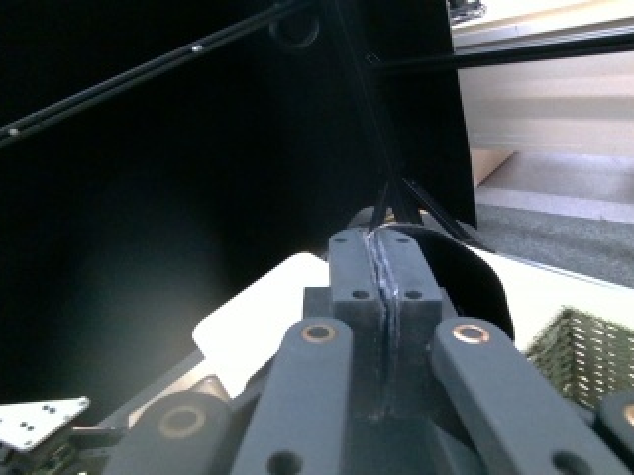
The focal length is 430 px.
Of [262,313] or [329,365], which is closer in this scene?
[329,365]

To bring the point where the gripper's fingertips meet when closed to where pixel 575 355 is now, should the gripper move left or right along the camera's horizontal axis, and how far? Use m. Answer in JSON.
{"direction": "right", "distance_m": 0.203}

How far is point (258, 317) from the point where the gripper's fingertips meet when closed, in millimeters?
505

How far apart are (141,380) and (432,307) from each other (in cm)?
157.5

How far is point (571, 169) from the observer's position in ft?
5.97

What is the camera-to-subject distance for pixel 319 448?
0.05 m

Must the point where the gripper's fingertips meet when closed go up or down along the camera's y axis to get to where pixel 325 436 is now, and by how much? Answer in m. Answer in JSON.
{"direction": "down", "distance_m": 0.017}

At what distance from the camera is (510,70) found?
1.49 m

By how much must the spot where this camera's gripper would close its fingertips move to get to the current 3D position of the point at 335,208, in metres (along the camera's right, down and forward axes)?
(0.064, -0.121, 1.603)

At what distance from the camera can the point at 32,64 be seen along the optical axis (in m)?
1.09

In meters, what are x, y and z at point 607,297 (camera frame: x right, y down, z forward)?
(0.321, 0.067, 0.463)

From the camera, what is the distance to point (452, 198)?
157.0 centimetres

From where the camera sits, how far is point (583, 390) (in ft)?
1.20

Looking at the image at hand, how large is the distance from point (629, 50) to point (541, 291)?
0.72 m

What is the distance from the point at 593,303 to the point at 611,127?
1.16 metres

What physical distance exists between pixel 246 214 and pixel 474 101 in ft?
3.26

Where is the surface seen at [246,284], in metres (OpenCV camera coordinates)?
(-0.255, 0.170, 1.585)

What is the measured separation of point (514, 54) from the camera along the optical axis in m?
1.07

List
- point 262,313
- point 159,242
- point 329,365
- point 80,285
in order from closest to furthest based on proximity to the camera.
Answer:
1. point 329,365
2. point 262,313
3. point 80,285
4. point 159,242

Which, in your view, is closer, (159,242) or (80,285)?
(80,285)

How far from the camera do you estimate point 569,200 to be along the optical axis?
1664mm

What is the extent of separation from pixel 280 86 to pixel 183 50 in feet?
1.12

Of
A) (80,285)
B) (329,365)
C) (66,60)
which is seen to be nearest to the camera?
(329,365)

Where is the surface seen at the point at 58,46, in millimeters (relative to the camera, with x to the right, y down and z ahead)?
(-659, -488, 1108)

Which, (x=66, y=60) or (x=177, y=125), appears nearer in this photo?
(x=66, y=60)

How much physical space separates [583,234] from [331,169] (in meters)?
0.93

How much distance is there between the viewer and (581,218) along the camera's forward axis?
1.55 m
